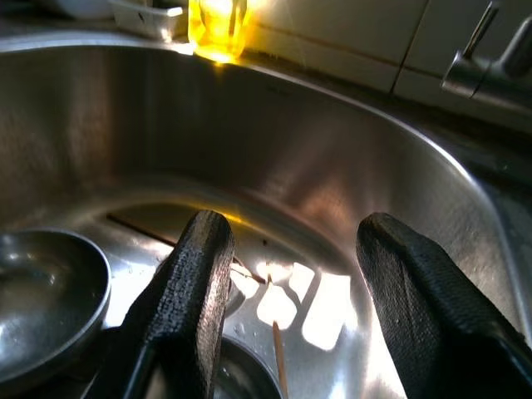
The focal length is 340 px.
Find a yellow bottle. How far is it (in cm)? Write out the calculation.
Pixel: (219, 22)
Opposite edges: (188, 31), (246, 31)
Span in the image = 246 - 188 = 58 px
Physical span: about 7.6 cm
Depth = focal length * physical span / span in the image = 340 * 7.6 / 58 = 44.6 cm
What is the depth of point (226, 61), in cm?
40.0
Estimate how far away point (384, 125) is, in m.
0.34
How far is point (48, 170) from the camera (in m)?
0.39
